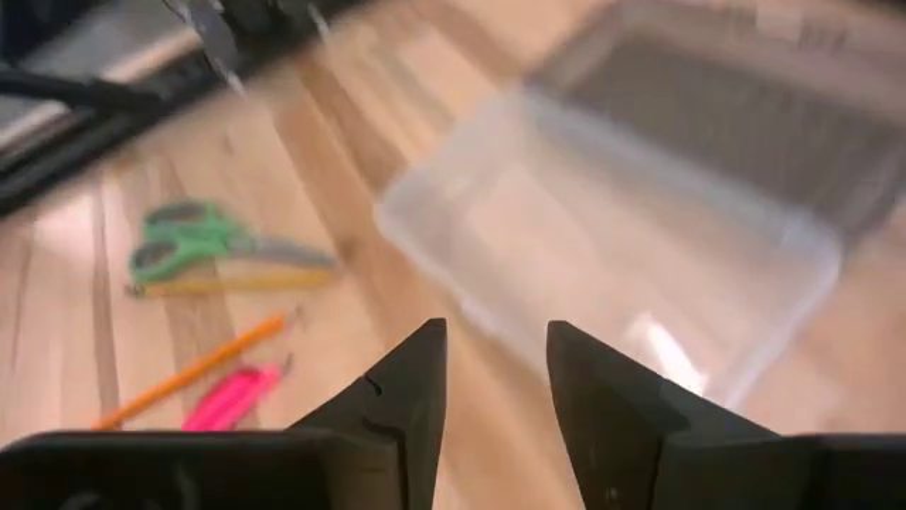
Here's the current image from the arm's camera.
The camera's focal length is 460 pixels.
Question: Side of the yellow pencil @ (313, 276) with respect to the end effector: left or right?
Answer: Left.

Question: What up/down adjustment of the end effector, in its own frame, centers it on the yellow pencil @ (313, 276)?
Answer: Down by 6.7 cm.

